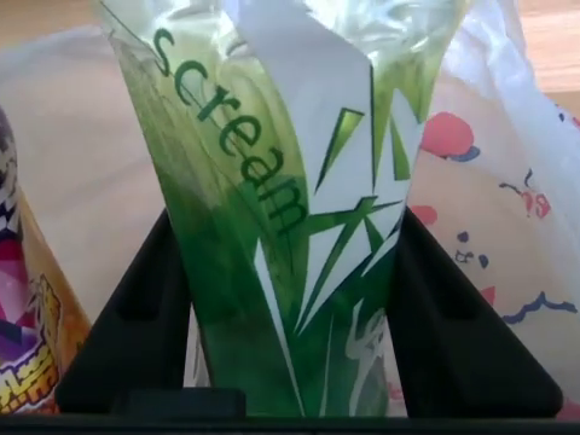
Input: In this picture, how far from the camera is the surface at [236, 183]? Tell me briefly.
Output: Maybe 7.2 cm.
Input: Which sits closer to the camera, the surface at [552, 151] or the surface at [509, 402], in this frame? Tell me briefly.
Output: the surface at [509, 402]
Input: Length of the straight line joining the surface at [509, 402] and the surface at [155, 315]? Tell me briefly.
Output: Estimated: 6.6 cm.
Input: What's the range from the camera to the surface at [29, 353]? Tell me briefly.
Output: Close to 9.1 cm.
